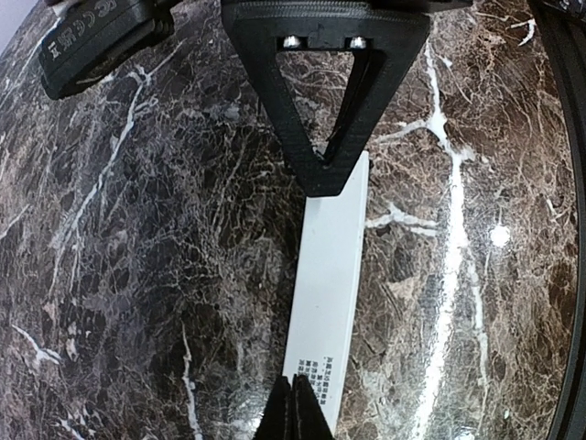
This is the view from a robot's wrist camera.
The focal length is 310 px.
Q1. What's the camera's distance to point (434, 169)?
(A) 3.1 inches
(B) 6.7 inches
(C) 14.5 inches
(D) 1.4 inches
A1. (B)

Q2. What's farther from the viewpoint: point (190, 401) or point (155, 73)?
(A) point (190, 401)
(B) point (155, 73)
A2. (B)

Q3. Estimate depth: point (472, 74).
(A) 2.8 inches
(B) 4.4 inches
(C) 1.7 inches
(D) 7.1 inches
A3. (D)

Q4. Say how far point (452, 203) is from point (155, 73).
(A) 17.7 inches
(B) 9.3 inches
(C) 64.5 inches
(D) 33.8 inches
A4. (B)

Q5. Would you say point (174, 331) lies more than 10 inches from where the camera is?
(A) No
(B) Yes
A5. (A)

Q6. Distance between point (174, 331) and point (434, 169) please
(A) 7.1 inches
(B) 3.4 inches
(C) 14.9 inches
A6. (A)

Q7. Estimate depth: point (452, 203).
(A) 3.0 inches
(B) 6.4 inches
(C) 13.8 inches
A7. (B)

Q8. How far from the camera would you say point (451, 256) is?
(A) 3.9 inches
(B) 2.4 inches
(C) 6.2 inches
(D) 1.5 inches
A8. (C)

